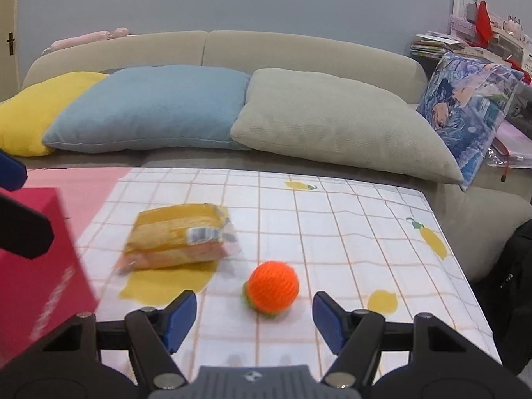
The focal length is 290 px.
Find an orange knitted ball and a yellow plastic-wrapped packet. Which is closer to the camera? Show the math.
Orange knitted ball: pixel (274, 285), depth ≈ 22.6 cm
Yellow plastic-wrapped packet: pixel (178, 237), depth ≈ 26.2 cm
Compare the depths: 22.6 < 26.2
Closer: orange knitted ball
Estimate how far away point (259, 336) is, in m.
0.227
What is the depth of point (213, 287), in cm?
26.8
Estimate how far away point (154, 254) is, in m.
0.268
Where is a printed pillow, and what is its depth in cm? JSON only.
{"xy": [467, 108], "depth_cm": 51.7}
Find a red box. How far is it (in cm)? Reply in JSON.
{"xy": [7, 269], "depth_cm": 11.7}
